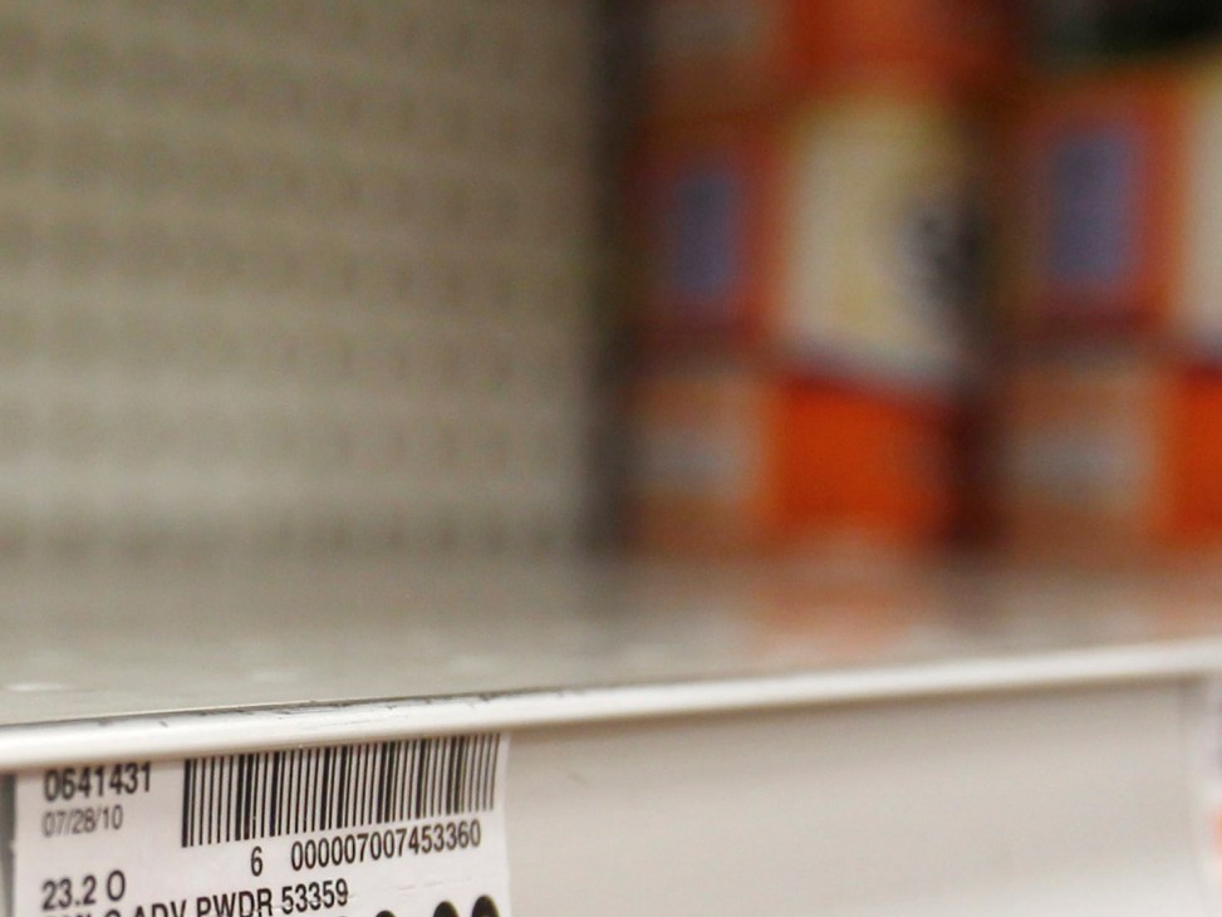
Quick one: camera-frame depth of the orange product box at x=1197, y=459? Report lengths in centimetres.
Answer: The depth of the orange product box at x=1197, y=459 is 71 cm.
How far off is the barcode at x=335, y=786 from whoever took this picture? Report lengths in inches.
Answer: The barcode at x=335, y=786 has a depth from the camera of 11 in.
